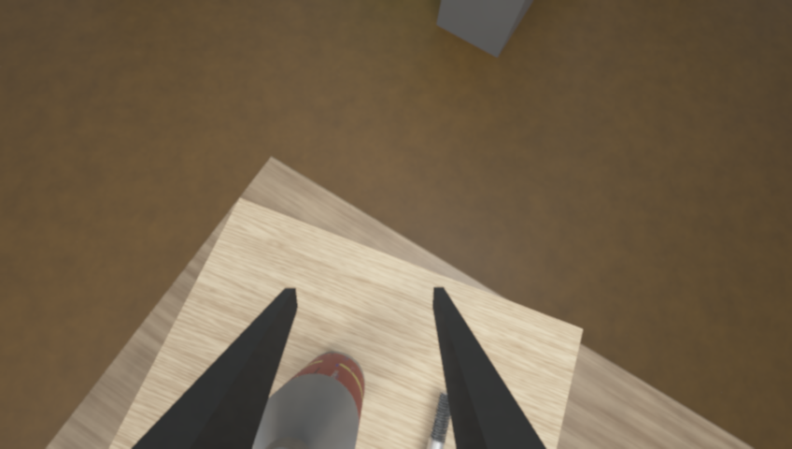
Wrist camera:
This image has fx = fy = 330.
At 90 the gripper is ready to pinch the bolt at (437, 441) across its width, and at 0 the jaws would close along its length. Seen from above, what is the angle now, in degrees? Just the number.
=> 74
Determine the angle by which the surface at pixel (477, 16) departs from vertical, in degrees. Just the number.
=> 0
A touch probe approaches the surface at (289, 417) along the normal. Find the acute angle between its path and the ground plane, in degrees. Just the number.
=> 28
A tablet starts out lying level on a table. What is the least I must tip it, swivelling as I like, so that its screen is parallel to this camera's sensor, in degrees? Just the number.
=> 14
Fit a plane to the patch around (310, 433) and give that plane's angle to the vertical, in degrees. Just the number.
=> 28
